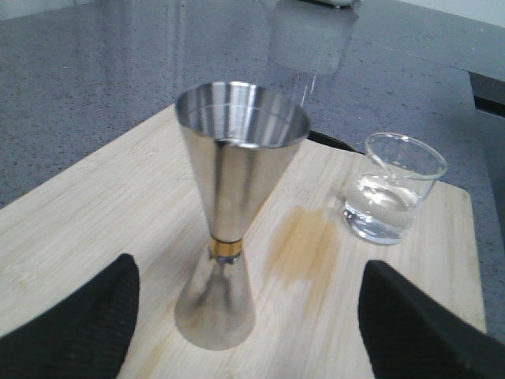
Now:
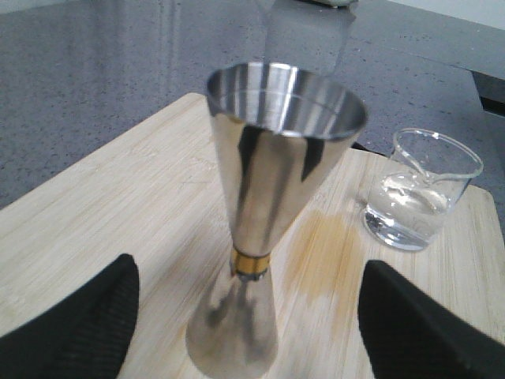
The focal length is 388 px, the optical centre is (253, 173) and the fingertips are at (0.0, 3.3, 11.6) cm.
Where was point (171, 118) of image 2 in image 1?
[169, 119]
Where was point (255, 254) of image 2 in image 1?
[228, 240]
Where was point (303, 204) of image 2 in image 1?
[263, 200]
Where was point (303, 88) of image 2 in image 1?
[261, 101]
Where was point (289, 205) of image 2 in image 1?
[252, 201]
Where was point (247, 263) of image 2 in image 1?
[223, 248]
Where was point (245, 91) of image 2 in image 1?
[212, 105]
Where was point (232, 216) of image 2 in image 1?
[207, 210]
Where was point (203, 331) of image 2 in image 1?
[188, 305]
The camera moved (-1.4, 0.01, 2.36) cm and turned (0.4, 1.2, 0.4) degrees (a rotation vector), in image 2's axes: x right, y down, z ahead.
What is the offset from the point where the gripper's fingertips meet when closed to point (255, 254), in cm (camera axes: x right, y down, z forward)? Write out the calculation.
In image 1: (228, 240)
Lens distortion: small
Without the rotation = (228, 240) rotated by (-0.4, -1.2, -0.4) degrees = (220, 243)
Parallax in x = 220 - 255 = -35 px
Pixels from centre = 220 - 253 = -33 px
Depth = (focal length × move right - pixels from centre × move ahead) / parallax = (388 × (-1.4) - (-33) × 2.36) / (-35) = (-543.2 - (-77.88)) / (-35) = -465.32 / (-35) = 13.3 cm
Right of the camera = (x - centre x) × depth / focal length = (255 - 253) × 13.3 / 388 = 0.1 cm
Down from the camera = (y - centre y) × depth / focal length = (254 - 173) × 13.3 / 388 = 2.8 cm
Offset = (right, down, depth) - fingertips = (0.1, 2.8, 13.3) - (0.0, 3.3, 11.6) = (0.1, -0.5, 1.7) cm
Would the fingertips close on that exact spot? no
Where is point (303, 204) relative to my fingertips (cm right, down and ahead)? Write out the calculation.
In image 1: (263, 200)
Lens distortion: small
Without the rotation = (263, 200) rotated by (-0.4, -1.2, -0.4) degrees = (255, 203)
Parallax in x = 255 - 303 = -48 px
Pixels from centre = 255 - 253 = 2 px
Depth = (focal length × move right - pixels from centre × move ahead) / parallax = (388 × (-1.4) - 2 × 2.36) / (-48) = (-543.2 - 4.72) / (-48) = -547.92 / (-48) = 11.4 cm
Right of the camera = (x - centre x) × depth / focal length = (303 - 253) × 11.4 / 388 = 1.5 cm
Down from the camera = (y - centre y) × depth / focal length = (204 - 173) × 11.4 / 388 = 0.9 cm
Offset = (right, down, depth) - fingertips = (1.5, 0.9, 11.4) - (0.0, 3.3, 11.6) = (1.5, -2.4, -0.2) cm
Would the fingertips close on that exact spot? no
